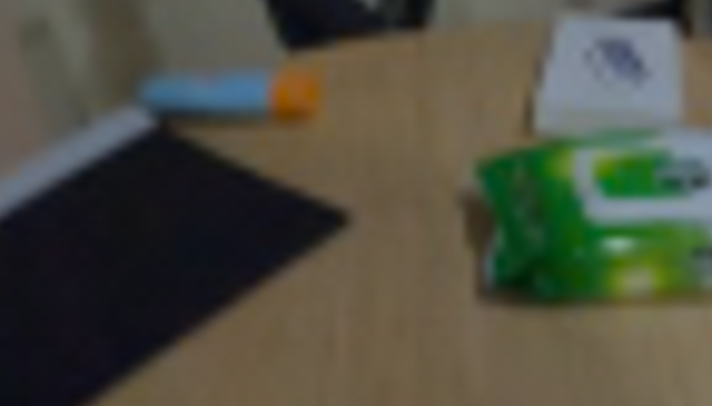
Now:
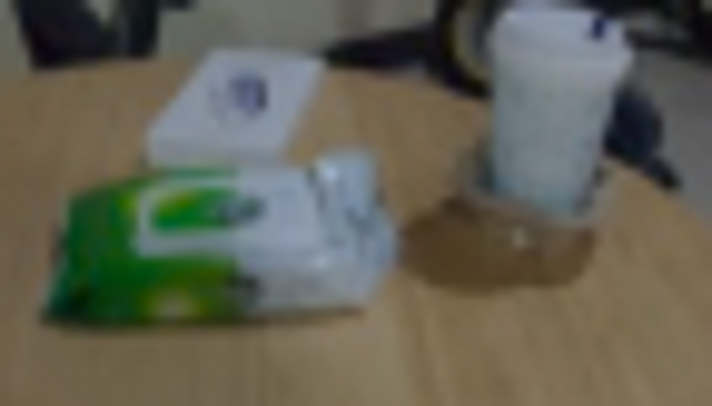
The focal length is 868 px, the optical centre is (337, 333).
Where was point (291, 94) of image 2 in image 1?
[664, 58]
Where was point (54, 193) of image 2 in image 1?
[445, 159]
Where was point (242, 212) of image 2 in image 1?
[690, 177]
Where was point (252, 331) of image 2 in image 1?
out of view
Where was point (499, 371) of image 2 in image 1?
out of view
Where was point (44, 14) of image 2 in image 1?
out of view
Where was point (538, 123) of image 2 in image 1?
out of view
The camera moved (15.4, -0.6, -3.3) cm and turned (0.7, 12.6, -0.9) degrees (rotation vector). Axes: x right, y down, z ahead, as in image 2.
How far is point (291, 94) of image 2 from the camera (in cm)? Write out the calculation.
Match in image 1: (664, 58)
Lens distortion: too large to triangulate
Estimated depth: about 69.9 cm
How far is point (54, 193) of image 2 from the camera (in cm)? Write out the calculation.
Match in image 1: (445, 159)
Lens distortion: too large to triangulate
Estimated depth: about 61.9 cm
